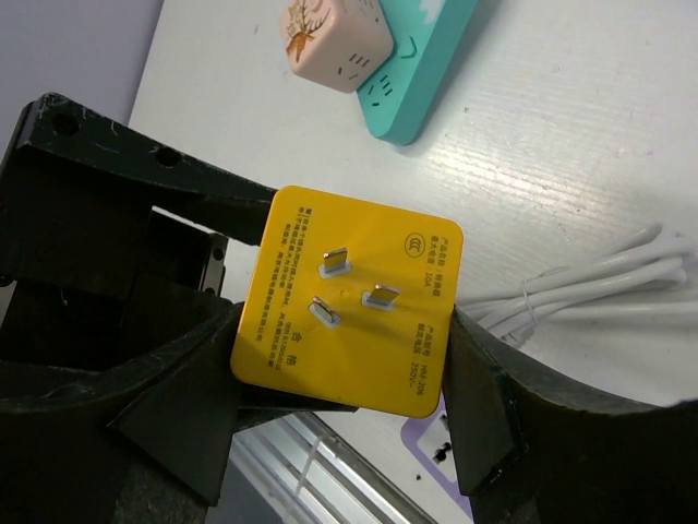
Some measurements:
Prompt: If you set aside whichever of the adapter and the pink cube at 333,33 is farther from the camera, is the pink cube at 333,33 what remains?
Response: no

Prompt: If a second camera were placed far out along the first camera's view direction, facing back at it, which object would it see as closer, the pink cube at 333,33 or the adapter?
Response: the pink cube

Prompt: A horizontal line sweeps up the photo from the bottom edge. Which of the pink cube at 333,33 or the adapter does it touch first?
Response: the adapter

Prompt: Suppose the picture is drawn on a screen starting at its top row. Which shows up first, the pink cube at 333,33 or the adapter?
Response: the pink cube

